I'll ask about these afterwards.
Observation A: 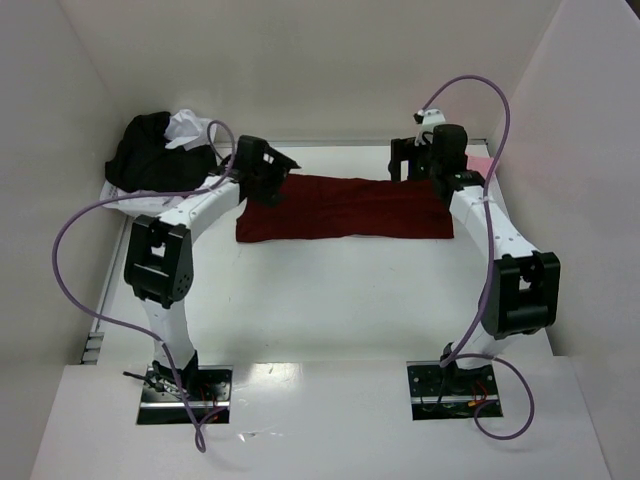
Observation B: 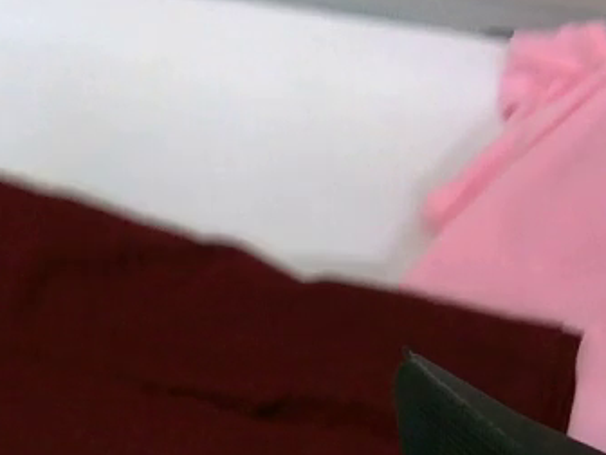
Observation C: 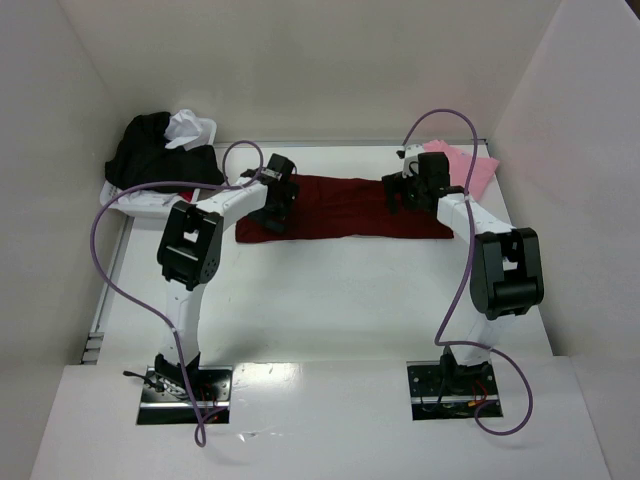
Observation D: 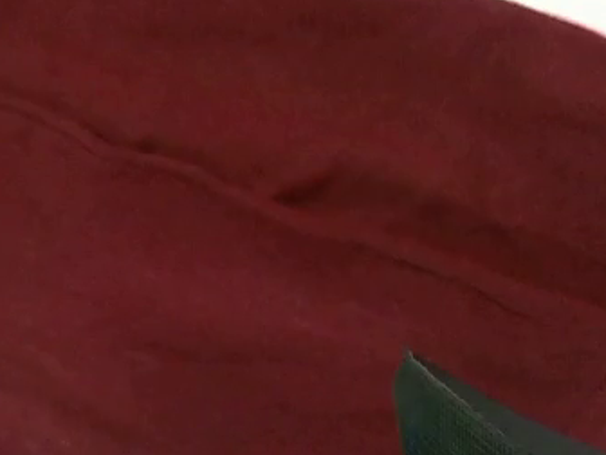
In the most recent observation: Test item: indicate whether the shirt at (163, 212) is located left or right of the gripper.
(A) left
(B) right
A
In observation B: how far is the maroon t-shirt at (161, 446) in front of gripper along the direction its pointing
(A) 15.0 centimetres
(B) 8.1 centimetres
B
